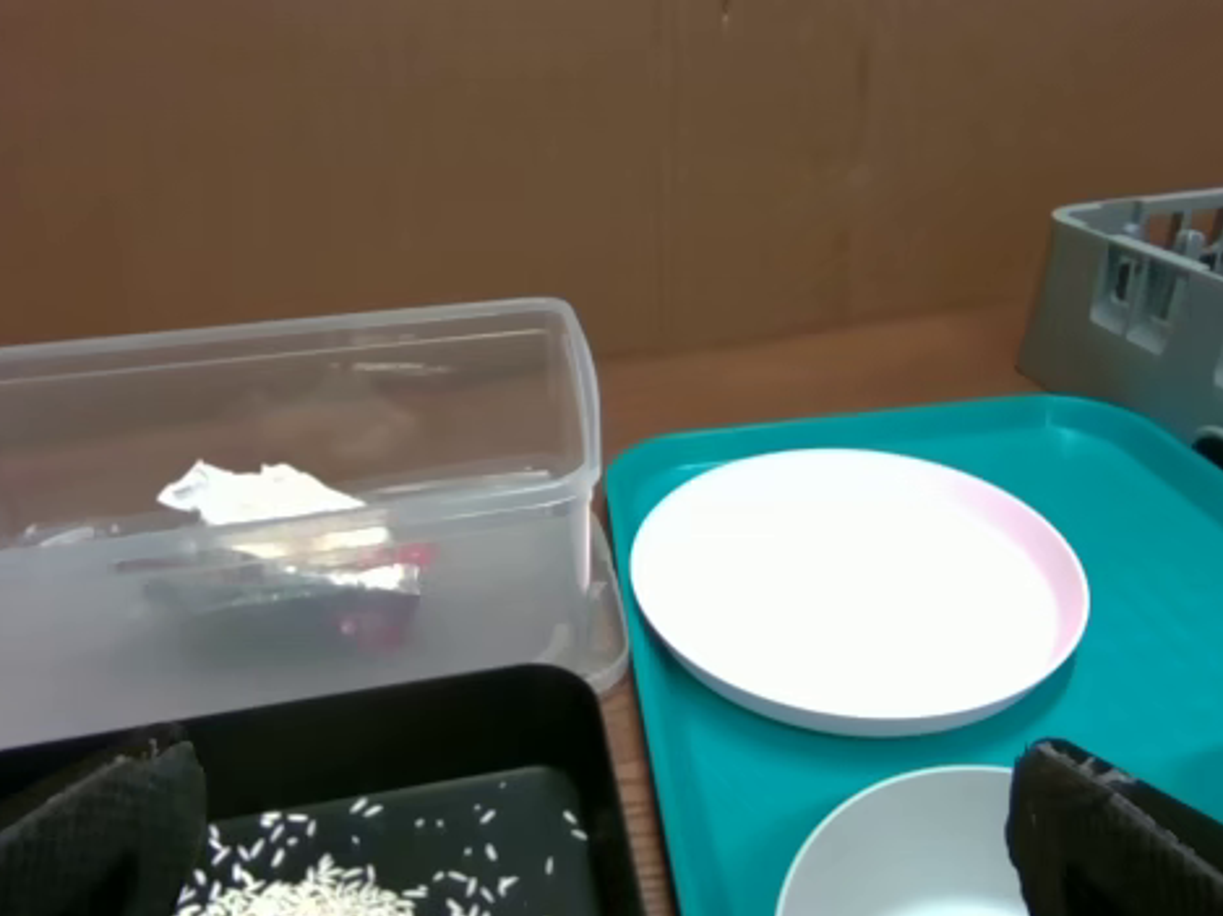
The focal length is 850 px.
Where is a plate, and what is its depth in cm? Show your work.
Position in the image: (859, 588)
Endpoints: (634, 592), (1086, 592)
Span in the image = 1086 - 634 = 452 px
True span ≈ 18.2 cm
Depth = focal length · true span / span in the image = 850 · 18.2 / 452 = 34.2 cm
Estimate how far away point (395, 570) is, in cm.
28.5
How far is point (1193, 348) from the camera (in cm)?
43.2
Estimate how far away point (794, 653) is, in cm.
33.9
